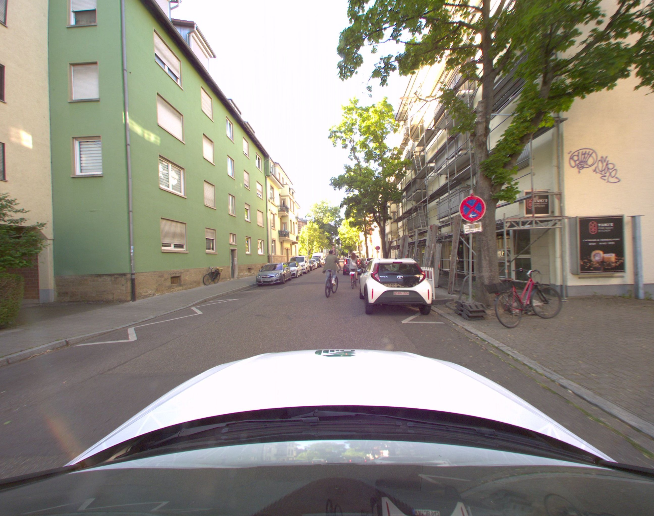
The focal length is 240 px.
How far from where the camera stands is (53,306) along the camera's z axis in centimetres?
900

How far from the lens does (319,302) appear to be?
8452mm

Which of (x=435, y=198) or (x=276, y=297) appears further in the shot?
(x=435, y=198)

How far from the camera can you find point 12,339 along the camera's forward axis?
17.5ft

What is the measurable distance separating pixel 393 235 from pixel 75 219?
28023 millimetres

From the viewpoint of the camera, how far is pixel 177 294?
1154 cm

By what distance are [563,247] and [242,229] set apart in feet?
66.0

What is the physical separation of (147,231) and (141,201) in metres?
1.27

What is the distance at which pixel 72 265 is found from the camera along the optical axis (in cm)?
977

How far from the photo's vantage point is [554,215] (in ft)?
22.1

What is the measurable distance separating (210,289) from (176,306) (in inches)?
163

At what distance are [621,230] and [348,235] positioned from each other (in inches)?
1930

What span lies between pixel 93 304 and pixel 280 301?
7.08m

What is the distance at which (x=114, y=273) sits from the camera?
31.9ft

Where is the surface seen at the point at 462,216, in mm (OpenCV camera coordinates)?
(3094, -923, 5768)

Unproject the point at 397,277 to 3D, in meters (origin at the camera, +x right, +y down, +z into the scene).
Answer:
(1.71, 0.54, 6.37)

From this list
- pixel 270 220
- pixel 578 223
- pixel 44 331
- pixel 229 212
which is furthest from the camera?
pixel 270 220

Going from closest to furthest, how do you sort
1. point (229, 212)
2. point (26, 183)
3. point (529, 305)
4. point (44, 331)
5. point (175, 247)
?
point (529, 305)
point (44, 331)
point (26, 183)
point (175, 247)
point (229, 212)

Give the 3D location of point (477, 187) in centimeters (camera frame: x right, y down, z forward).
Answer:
(382, -179, 642)

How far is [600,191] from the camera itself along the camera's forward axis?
7.09 meters

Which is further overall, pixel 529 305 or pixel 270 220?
pixel 270 220

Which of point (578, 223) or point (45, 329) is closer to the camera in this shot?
point (45, 329)

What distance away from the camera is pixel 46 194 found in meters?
9.56
